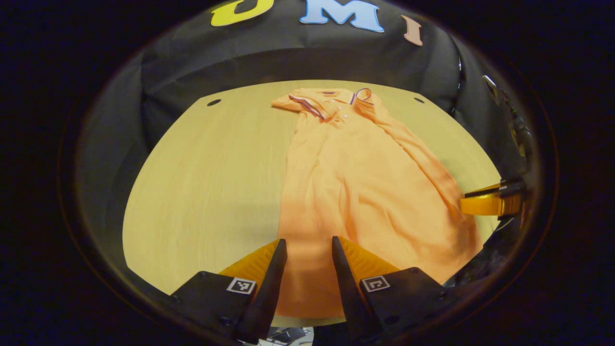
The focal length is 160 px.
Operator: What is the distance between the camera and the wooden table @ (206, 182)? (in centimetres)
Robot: ~21.3 cm
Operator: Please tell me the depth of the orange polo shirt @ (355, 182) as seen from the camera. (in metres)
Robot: ~0.203 m
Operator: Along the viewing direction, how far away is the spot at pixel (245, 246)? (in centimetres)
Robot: ~15.5 cm
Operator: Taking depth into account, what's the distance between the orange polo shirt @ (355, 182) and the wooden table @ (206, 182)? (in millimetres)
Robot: ~231 mm
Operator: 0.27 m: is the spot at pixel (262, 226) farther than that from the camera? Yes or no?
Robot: No
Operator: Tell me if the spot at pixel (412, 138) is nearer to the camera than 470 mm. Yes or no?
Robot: Yes
